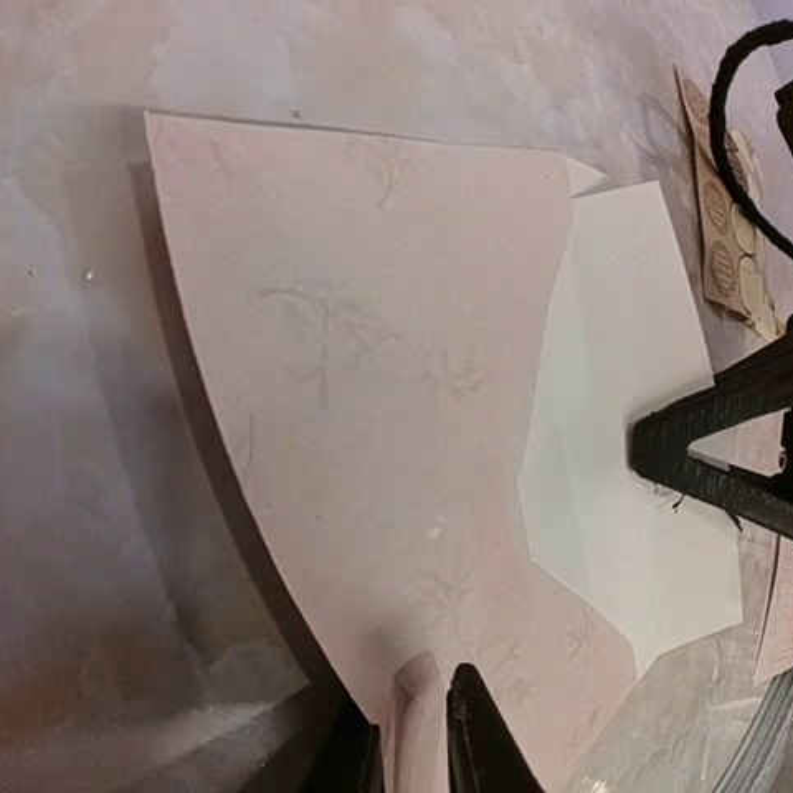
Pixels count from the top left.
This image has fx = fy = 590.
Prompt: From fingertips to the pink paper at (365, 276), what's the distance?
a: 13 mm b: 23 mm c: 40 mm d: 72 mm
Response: d

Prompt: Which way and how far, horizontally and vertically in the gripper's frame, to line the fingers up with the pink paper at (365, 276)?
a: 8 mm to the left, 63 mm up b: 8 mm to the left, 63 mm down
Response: a

